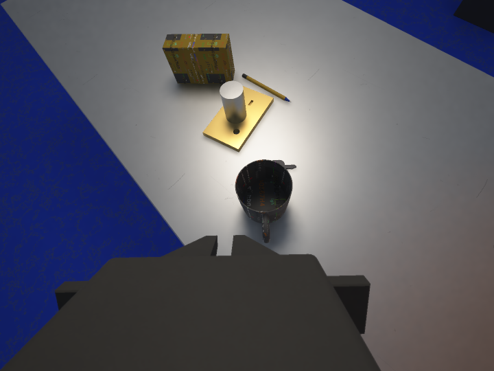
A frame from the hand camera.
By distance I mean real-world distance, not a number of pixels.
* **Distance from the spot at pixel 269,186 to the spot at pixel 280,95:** 19 cm
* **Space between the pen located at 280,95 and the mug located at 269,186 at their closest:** 17 cm
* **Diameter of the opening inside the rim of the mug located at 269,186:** 8 cm
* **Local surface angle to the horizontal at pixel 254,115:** 0 degrees
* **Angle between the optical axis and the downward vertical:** 24 degrees
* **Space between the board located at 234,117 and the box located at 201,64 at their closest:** 2 cm
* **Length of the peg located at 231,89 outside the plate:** 6 cm
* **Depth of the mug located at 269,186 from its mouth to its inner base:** 7 cm
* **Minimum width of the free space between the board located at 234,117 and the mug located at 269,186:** 7 cm
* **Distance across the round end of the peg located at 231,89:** 4 cm
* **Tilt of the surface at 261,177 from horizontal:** 87 degrees
